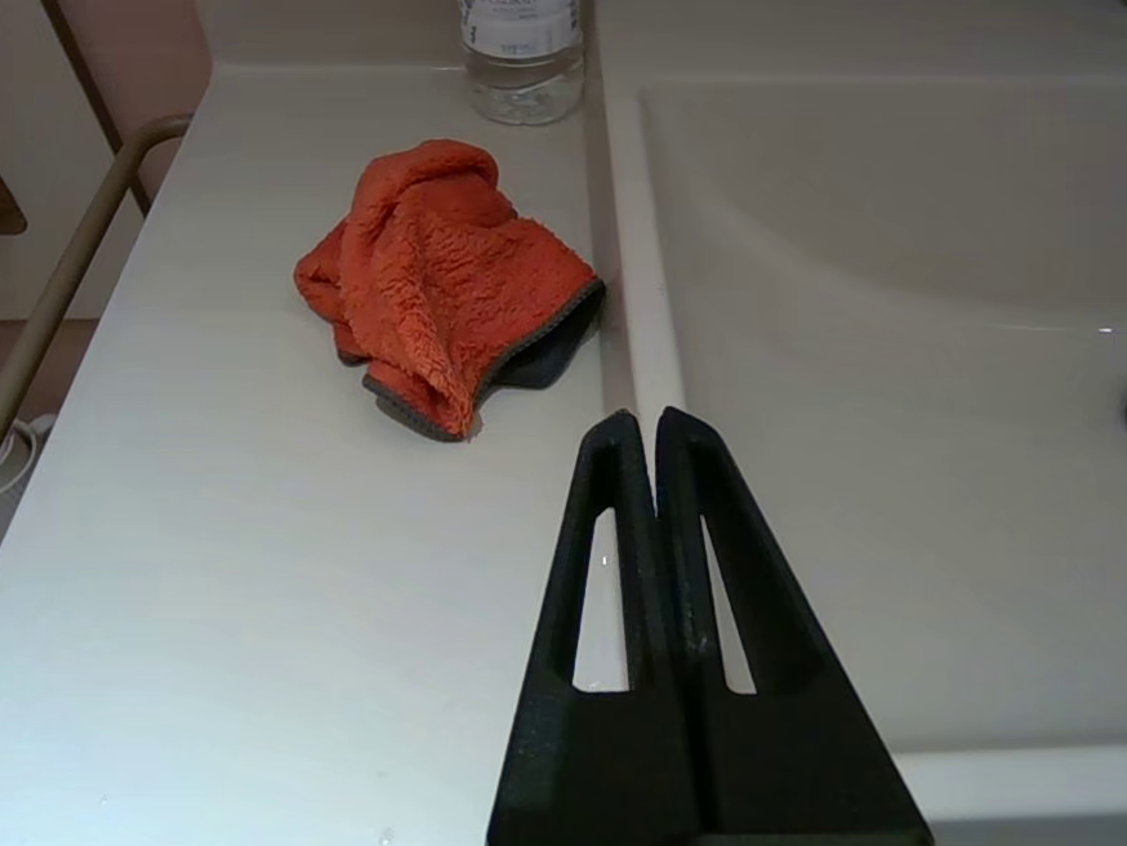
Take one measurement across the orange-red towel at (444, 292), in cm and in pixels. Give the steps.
Real span ≈ 10.2 cm
Edges: (353, 191), (531, 389)
Span in the image = √((531 - 353)² + (389 - 191)²) = 266 px
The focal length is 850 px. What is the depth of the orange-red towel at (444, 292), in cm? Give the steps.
Distance from the camera = focal length · real span / span in the image = 850 · 10.2 / 266 = 32.6 cm
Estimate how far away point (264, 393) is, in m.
0.34
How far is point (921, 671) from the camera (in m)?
0.33
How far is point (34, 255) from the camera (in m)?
0.64
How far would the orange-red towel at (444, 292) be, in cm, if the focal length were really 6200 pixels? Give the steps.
Distance from the camera = focal length · real span / span in the image = 6200 · 10.2 / 266 = 237.7 cm
